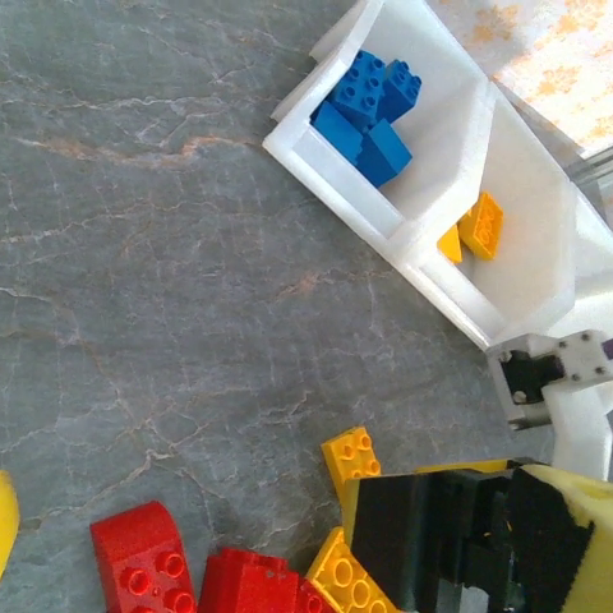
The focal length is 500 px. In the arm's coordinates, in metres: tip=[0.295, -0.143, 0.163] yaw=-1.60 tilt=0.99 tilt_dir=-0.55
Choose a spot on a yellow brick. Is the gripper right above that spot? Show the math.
Yellow brick: pixel (350, 456)
Going straight down, the gripper lands at: (43, 496)
Gap right in the image ≈ 0.166 m
Gap up in the image ≈ 0.021 m
Image right, in the arm's axes = (cos(yaw), sin(yaw)) = (cos(-1.60), sin(-1.60)) = (-0.029, -1.000)
Image up, in the arm's axes = (-sin(yaw), cos(yaw)) = (1.000, -0.029)
Move = gap right × image right + gap up × image up = 0.166 × (-0.029, -1.000) + 0.021 × (1.000, -0.029) = (0.016, -0.167) m
New position = tip + move = (0.295, -0.143) + (0.016, -0.167) = (0.311, -0.310) m
Distance to move = √(0.016² + (-0.167)²) = 0.168 m
Lined up (within 0.02 m)? 0.168 ≥ 0.02, so no
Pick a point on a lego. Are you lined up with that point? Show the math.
Lego: pixel (137, 543)
Going straight down, the gripper lands at: (43, 496)
Gap right in the image ≈ 0.036 m
Gap up in the image ≈ -0.019 m
Image right, in the arm's axes = (cos(yaw), sin(yaw)) = (cos(-1.60), sin(-1.60)) = (-0.029, -1.000)
Image up, in the arm's axes = (-sin(yaw), cos(yaw)) = (1.000, -0.029)
Move = gap right × image right + gap up × image up = 0.036 × (-0.029, -1.000) + (-0.019) × (1.000, -0.029) = (-0.020, -0.035) m
New position = tip + move = (0.295, -0.143) + (-0.020, -0.035) = (0.275, -0.178) m
Distance to move = √((-0.020)² + (-0.035)²) = 0.040 m
Lined up (within 0.02 m)? 0.040 ≥ 0.02, so no
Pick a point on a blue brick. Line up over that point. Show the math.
Blue brick: pixel (383, 156)
Going straight down, the gripper lands at: (43, 496)
Gap right in the image ≈ 0.197 m
Gap up in the image ≈ 0.231 m
Image right, in the arm's axes = (cos(yaw), sin(yaw)) = (cos(-1.60), sin(-1.60)) = (-0.029, -1.000)
Image up, in the arm's axes = (-sin(yaw), cos(yaw)) = (1.000, -0.029)
Move = gap right × image right + gap up × image up = 0.197 × (-0.029, -1.000) + 0.231 × (1.000, -0.029) = (0.225, -0.204) m
New position = tip + move = (0.295, -0.143) + (0.225, -0.204) = (0.520, -0.347) m
Distance to move = √(0.225² + (-0.204)²) = 0.304 m
Lined up already (within 0.02 m)? 0.304 ≥ 0.02, so no
